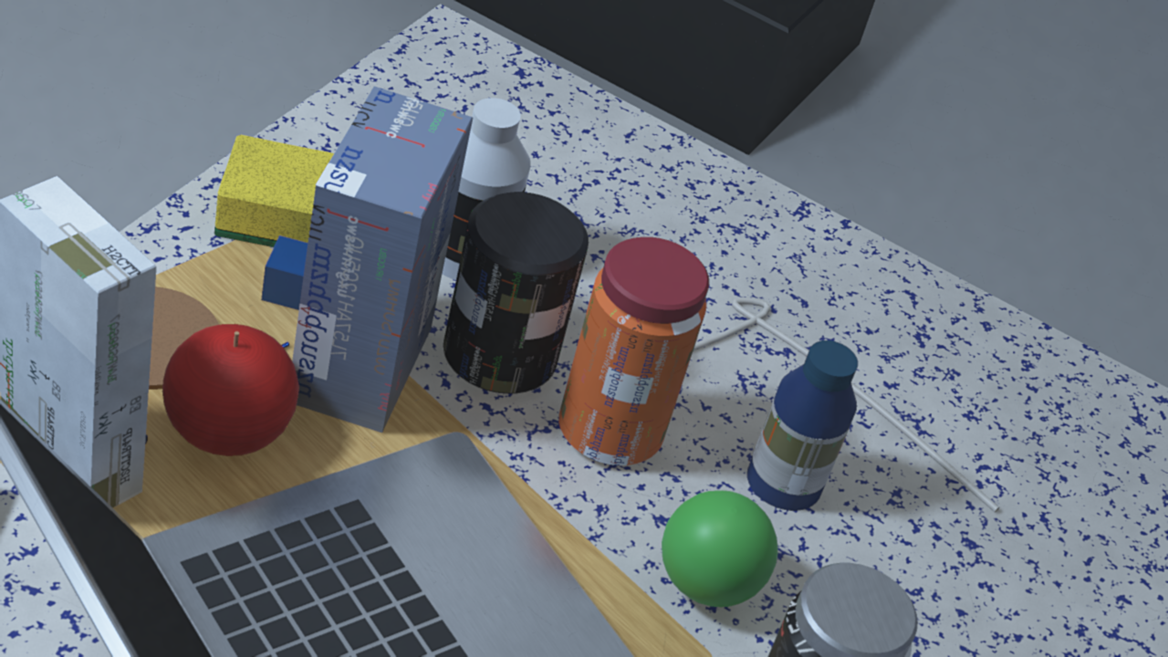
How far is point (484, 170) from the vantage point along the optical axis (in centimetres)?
123.4

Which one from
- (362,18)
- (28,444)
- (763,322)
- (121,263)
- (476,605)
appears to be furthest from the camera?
(362,18)

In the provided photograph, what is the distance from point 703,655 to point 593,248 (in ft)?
1.126

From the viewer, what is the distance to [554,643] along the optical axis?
1075 mm

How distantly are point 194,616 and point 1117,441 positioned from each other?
0.628 m

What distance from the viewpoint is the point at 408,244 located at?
107.7 centimetres

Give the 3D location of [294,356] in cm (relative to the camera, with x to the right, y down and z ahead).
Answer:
(-17.1, 1.6, 115.5)

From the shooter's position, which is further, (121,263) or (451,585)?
(451,585)

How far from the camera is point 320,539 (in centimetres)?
109.6

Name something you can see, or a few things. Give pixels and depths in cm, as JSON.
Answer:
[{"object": "can", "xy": [514, 291], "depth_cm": 116.0}, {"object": "box", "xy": [377, 255], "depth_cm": 108.8}]

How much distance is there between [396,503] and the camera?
1.126 m

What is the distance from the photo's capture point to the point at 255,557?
107.6 centimetres

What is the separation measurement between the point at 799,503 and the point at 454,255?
10.97 inches

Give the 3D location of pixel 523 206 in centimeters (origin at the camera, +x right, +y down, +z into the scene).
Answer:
(-3.7, -7.4, 118.7)

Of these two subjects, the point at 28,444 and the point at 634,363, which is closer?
the point at 28,444

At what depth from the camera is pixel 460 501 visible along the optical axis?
1.136 metres

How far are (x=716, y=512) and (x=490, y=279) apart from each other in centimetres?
19.6

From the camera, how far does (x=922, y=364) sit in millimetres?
1323
